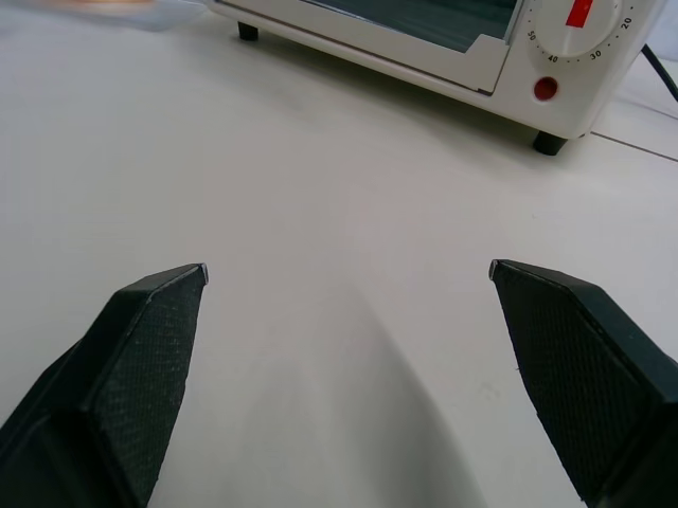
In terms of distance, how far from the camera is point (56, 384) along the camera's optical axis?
0.059m

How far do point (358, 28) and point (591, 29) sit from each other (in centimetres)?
13.9

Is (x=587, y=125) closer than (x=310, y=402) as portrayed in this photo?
No

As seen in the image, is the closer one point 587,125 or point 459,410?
point 459,410

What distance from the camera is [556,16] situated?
219 mm

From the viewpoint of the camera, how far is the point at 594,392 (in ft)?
0.215

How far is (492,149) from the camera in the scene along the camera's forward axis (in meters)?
0.264

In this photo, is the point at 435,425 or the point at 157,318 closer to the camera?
the point at 157,318

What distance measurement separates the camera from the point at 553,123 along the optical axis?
245 millimetres

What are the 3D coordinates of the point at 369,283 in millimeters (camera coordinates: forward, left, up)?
(162, -14, -12)

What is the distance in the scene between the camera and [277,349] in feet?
0.447

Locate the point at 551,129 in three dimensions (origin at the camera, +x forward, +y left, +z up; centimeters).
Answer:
(24.8, -13.1, 7.4)

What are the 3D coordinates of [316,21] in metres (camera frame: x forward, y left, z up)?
(0.294, 0.012, 0.164)

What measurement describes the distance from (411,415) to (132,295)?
85 millimetres

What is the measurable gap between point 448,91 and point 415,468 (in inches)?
9.13

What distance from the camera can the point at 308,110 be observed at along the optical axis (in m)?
0.294

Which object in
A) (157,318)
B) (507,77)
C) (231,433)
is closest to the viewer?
(157,318)

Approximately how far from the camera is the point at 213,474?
0.339ft

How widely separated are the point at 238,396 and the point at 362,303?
56 mm

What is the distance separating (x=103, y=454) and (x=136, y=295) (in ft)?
0.086

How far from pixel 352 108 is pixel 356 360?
0.217 metres

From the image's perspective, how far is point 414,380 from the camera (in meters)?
0.130

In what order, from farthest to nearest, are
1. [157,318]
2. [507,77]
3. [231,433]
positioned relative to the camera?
[507,77] > [231,433] > [157,318]
